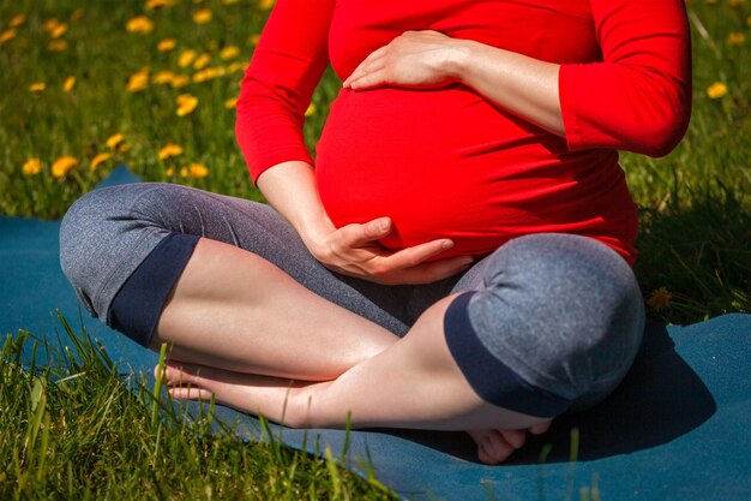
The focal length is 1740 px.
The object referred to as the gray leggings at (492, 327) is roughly 0.66 m long.
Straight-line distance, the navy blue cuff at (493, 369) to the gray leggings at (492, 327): 0.05 m.
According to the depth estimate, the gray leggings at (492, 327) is 1.94 m from the camera.
